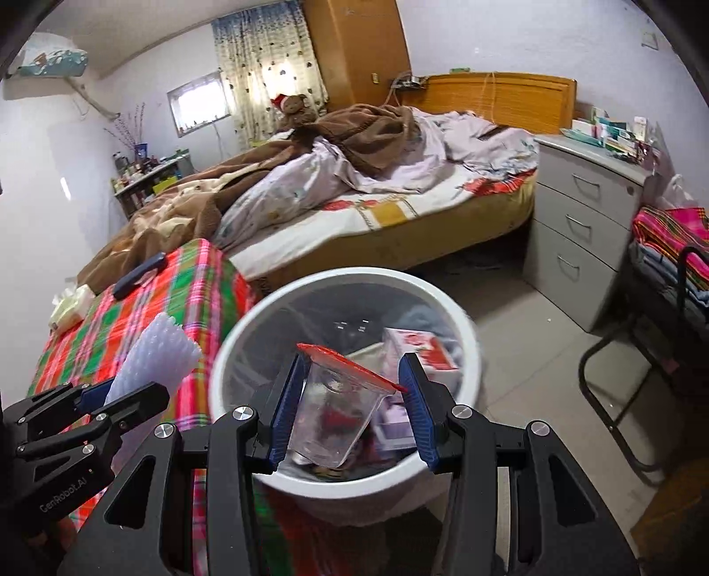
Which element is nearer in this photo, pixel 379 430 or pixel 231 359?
pixel 379 430

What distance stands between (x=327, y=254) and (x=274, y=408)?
23.81 inches

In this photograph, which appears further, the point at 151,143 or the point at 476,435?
the point at 151,143

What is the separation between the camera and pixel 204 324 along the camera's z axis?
31.9 centimetres

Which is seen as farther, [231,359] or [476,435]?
[231,359]

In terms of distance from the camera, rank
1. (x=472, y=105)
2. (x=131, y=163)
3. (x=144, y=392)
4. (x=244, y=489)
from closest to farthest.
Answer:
(x=244, y=489), (x=144, y=392), (x=472, y=105), (x=131, y=163)

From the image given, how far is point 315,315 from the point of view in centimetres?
33.1

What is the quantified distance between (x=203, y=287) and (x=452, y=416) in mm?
405

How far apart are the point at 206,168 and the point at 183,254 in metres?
2.364

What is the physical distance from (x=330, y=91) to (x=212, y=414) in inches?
105.13

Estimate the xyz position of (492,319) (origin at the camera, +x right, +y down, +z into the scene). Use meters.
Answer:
(0.500, 0.088, 0.845)

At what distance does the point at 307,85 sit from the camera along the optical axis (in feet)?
6.732

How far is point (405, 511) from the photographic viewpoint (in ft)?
0.675

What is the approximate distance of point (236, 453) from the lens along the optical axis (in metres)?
0.059

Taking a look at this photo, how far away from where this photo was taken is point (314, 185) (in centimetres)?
76.8

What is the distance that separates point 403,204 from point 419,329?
53.4cm

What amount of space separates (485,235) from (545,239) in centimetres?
25.3

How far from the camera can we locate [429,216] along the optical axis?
2.283ft

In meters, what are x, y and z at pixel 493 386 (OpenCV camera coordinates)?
(0.416, 0.265, 0.665)

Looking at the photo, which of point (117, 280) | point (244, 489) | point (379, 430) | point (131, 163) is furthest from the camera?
point (131, 163)

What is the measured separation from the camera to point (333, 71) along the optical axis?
1726 mm

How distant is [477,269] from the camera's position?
1.038 m

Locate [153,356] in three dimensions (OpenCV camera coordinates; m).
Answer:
(-0.112, 0.037, 0.126)
